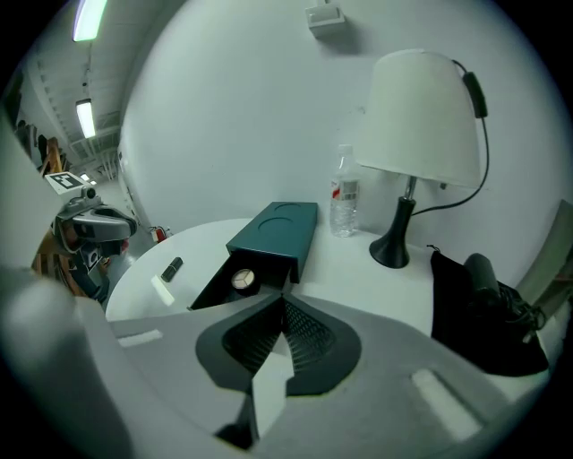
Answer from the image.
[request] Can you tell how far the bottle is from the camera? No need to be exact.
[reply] Depth: 0.30 metres.
